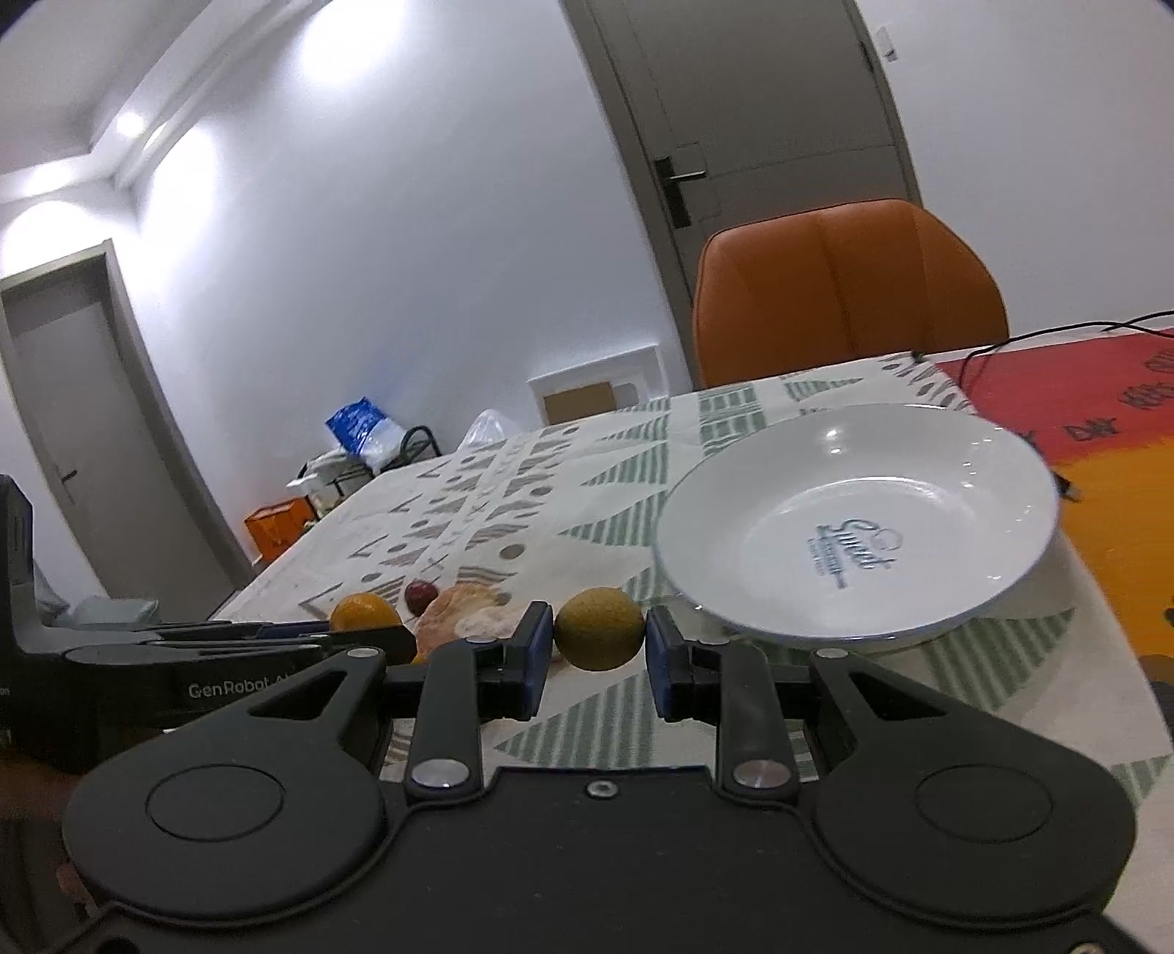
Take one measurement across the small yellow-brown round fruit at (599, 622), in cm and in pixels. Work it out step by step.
True size ≈ 2.0 cm
Opposite edges: (599, 588), (599, 671)
Apparent size = 671 − 588 = 83 px
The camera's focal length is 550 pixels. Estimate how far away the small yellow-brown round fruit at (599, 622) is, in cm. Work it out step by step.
Distance = focal length × true size ÷ apparent size = 550 × 2.0 ÷ 83 = 13.3 cm
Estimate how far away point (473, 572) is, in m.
0.373
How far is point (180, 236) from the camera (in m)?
1.862
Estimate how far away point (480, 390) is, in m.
1.959
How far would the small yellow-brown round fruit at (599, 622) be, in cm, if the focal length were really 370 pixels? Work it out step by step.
Distance = focal length × true size ÷ apparent size = 370 × 2.0 ÷ 83 = 8.9 cm
